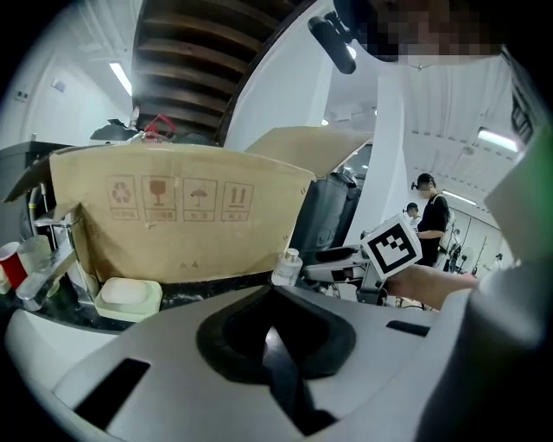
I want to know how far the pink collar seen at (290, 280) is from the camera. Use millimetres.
I can't see the pink collar here.
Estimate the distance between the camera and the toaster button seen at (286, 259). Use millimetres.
I can't tell, because I don't see any toaster button.
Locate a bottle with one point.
(285, 267)
